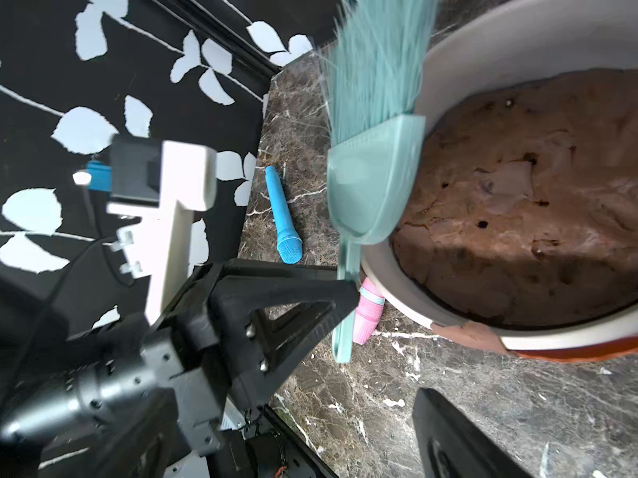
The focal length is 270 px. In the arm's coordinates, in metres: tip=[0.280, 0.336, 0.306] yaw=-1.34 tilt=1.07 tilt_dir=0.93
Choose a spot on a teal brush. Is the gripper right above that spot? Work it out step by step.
Teal brush: at (372, 63)
Where the gripper would land: (507, 354)
Error right in the image: about 0.027 m (measured in the arm's xy plane; from this camera angle, the point appears left of the landing spot)
Error up in the image: about 0.136 m
Image right, in the arm's axes = (cos(yaw), sin(yaw)) = (cos(-1.34), sin(-1.34)) = (0.229, -0.973)
Image up, in the arm's axes = (-sin(yaw), cos(yaw)) = (0.973, 0.229)
Move = error right * image right + error up * image up = 0.027 * (0.229, -0.973) + 0.136 * (0.973, 0.229) = (0.139, 0.005) m
Goal = tip + move = (0.280, 0.336) + (0.139, 0.005) = (0.419, 0.341) m
Distance to move = sqrt(0.139^2 + 0.005^2) = 0.139 m
Lined up (within 0.02 m)? 0.139 >= 0.02, so no
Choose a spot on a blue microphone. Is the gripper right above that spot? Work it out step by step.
Blue microphone: at (290, 243)
Where the gripper would land: (507, 354)
Error right in the image: about -0.287 m
Error up in the image: about 0.163 m
Image right, in the arm's axes = (cos(yaw), sin(yaw)) = (cos(-1.34), sin(-1.34)) = (0.229, -0.973)
Image up, in the arm's axes = (-sin(yaw), cos(yaw)) = (0.973, 0.229)
Move = error right * image right + error up * image up = -0.287 * (0.229, -0.973) + 0.163 * (0.973, 0.229) = (0.093, 0.317) m
Goal = tip + move = (0.280, 0.336) + (0.093, 0.317) = (0.373, 0.653) m
Distance to move = sqrt(0.093^2 + 0.317^2) = 0.330 m
Lined up (within 0.02 m)? 0.330 >= 0.02, so no
